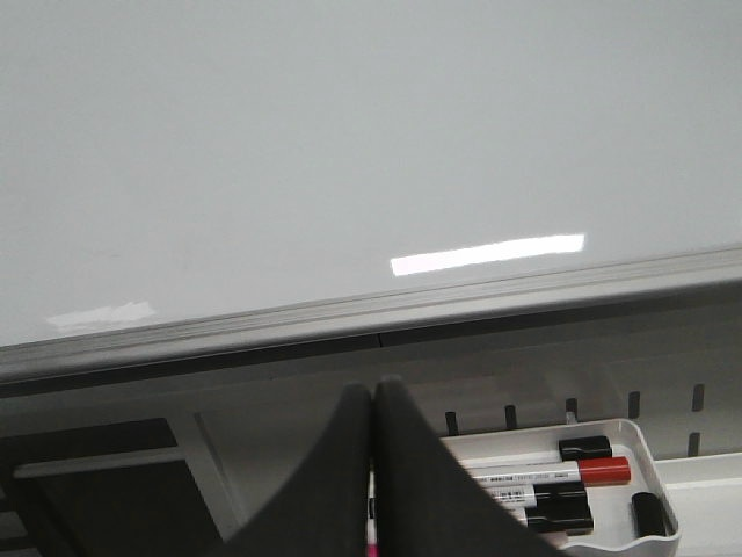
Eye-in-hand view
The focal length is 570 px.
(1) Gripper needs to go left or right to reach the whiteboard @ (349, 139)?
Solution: left
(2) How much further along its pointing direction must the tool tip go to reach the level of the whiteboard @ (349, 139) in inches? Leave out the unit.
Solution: 8.5
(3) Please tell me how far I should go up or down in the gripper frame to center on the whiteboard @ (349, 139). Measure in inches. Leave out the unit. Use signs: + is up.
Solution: 1.1
